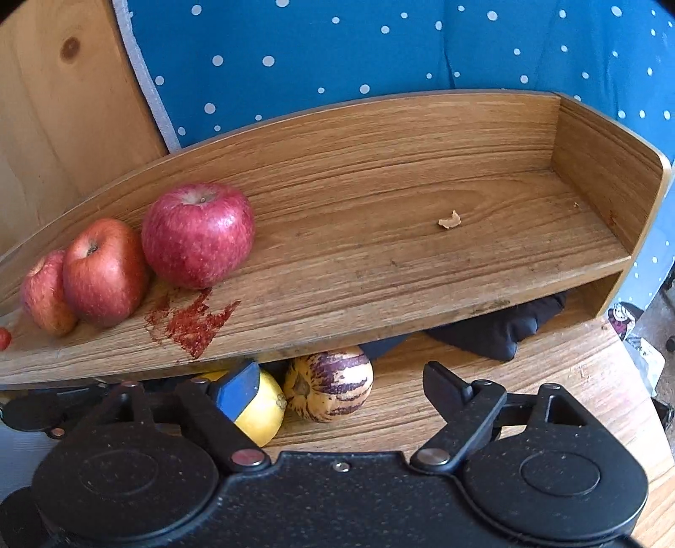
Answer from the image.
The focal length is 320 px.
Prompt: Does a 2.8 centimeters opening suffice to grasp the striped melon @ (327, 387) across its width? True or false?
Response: false

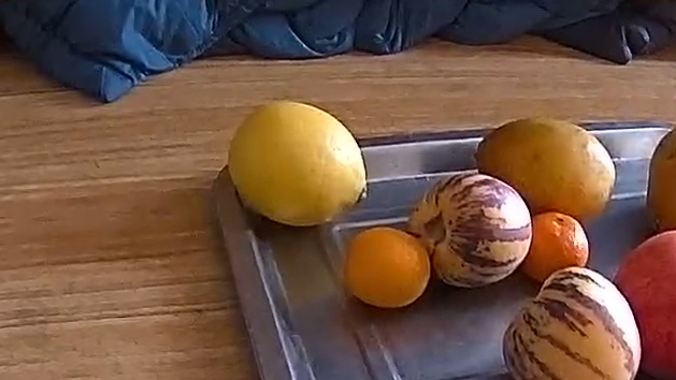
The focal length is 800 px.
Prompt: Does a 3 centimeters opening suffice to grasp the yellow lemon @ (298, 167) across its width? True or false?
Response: false

